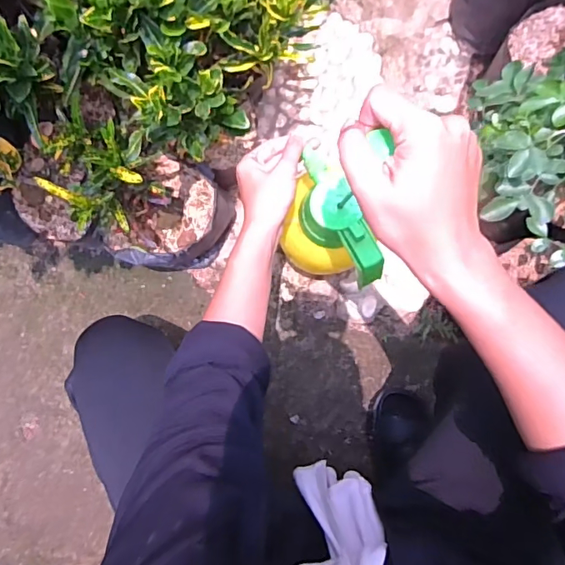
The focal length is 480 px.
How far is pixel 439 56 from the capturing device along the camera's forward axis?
792 mm

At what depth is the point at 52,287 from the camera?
753 millimetres

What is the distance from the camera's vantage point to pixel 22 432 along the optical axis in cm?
72.9

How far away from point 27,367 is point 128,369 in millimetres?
256

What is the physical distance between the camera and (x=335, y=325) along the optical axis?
766mm

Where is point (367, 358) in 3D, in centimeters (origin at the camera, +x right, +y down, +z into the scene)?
(13.0, 12.0, 76.8)

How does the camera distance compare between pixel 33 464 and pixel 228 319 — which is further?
pixel 33 464

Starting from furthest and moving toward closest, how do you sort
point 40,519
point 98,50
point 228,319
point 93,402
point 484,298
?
point 40,519 → point 93,402 → point 98,50 → point 228,319 → point 484,298

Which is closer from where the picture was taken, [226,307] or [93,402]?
[226,307]

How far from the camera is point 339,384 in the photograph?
76.6cm

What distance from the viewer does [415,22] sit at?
796 millimetres

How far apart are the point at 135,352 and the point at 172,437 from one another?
275 millimetres

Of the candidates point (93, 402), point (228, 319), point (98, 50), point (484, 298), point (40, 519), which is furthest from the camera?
point (40, 519)

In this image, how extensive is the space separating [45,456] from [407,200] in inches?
28.00

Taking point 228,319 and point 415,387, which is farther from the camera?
point 415,387

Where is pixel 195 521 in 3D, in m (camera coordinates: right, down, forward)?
(-0.057, 0.156, 0.307)

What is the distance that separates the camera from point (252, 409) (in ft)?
1.301

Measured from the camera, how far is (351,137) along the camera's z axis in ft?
0.988

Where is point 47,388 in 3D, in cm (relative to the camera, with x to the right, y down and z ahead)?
(-37.8, 17.1, 73.7)

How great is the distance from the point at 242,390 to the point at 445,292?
0.560 ft

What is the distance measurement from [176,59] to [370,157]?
24.3cm

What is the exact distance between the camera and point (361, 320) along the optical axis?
30.24 inches

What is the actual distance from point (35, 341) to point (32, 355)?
0.076ft
